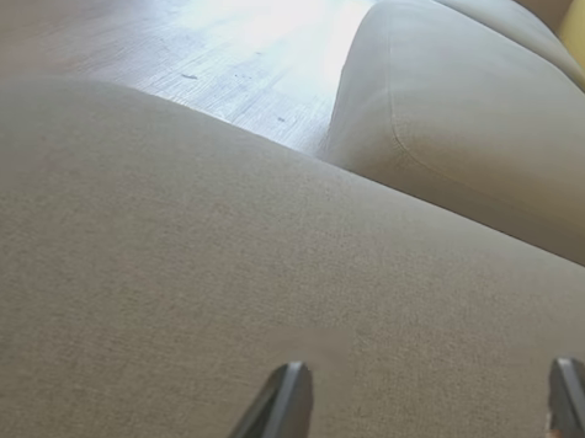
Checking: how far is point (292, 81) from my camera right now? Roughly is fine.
It's about 1.60 metres away.

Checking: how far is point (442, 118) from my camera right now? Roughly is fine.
It's about 0.71 metres away.

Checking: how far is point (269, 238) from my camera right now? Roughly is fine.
It's about 0.33 metres away.

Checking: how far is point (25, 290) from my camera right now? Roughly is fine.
It's about 0.26 metres away.

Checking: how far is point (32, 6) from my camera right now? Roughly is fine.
It's about 1.41 metres away.

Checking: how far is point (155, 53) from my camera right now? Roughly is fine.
It's about 1.43 metres away.

